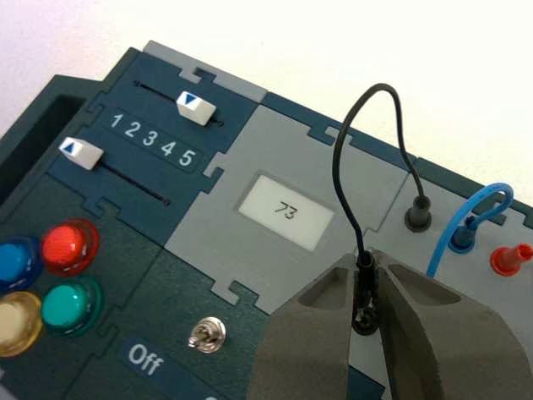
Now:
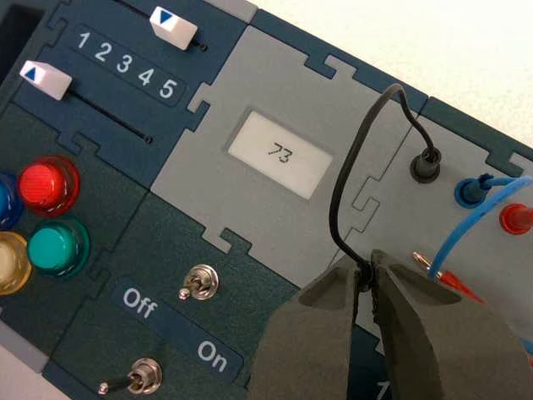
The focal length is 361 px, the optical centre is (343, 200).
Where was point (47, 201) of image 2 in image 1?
[66, 261]
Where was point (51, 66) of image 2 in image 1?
[87, 141]
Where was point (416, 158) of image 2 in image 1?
[409, 210]
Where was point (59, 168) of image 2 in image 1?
[81, 230]
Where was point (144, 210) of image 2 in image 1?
[157, 267]
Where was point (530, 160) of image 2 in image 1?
[512, 208]
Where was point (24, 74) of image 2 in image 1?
[63, 148]
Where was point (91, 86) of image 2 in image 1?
[119, 158]
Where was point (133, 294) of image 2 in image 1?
[139, 350]
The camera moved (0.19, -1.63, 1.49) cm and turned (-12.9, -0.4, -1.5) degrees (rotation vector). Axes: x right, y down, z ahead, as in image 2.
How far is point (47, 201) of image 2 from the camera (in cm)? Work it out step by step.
In image 1: (66, 261)
Lens distortion: small
Corrected for the turn = (66, 261) rotated by (12.9, 0.4, 1.5) degrees = (72, 172)
Disparity in y = 172 - 201 = -29 px
Pixels from centre = 172 - 200 = -28 px
Depth = (focal length * move down - pixels from centre * move ahead) / disparity = (361 * (-1.63) - (-28) * 1.49) / (-29) = (-588.43 - (-41.72)) / (-29) = -546.71 / (-29) = 18.9 cm
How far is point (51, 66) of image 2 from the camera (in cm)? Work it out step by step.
In image 1: (87, 141)
Lens distortion: small
Corrected for the turn = (87, 141) rotated by (12.9, 0.4, 1.5) degrees = (76, 46)
Disparity in x = 76 - 51 = 25 px
Pixels from centre = 76 - 343 = -267 px
Depth = (focal length * move right - pixels from centre * move ahead) / disparity = (361 * 0.19 - (-267) * 1.49) / 25 = (68.59 - (-397.83)) / 25 = 466.42 / 25 = 18.7 cm
